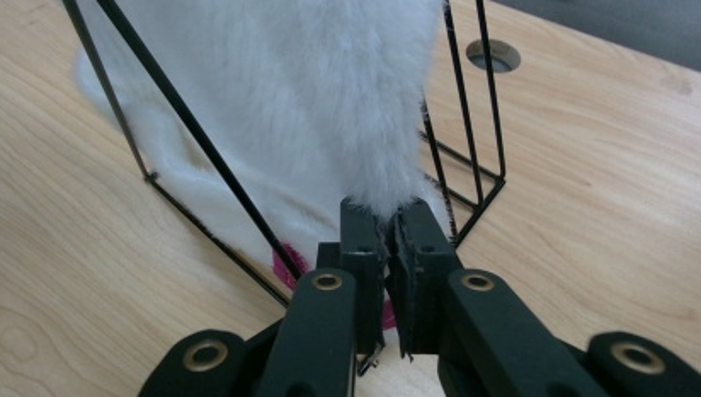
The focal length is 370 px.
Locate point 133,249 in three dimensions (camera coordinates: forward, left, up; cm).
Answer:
(22.6, 13.3, -3.1)

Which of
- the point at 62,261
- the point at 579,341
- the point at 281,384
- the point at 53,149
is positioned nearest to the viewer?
the point at 281,384

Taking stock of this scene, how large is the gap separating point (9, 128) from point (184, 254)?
7.45 inches

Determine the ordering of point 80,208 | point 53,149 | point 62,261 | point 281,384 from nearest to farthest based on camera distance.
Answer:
point 281,384 < point 62,261 < point 80,208 < point 53,149

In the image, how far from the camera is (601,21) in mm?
1406

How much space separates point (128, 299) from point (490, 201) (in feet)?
0.76

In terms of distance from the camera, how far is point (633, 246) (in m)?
0.23

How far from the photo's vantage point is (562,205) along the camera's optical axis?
248mm

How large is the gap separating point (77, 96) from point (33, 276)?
0.518 ft

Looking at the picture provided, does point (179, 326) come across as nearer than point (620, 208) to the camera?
Yes

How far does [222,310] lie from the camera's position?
0.21 metres

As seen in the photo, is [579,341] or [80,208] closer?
[579,341]

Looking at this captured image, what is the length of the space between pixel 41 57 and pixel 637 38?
5.687 ft

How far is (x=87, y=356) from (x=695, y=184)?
39.7cm

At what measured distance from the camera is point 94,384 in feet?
0.61

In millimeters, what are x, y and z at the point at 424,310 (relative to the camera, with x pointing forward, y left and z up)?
(75, -15, -23)

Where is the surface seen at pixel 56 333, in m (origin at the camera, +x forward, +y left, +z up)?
(0.199, 0.159, -0.073)

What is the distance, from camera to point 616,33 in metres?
1.36

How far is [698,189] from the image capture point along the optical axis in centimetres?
25.6

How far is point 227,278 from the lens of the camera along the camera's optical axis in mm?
216

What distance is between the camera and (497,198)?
0.25 metres

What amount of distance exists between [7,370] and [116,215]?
95mm

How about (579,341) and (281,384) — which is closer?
(281,384)
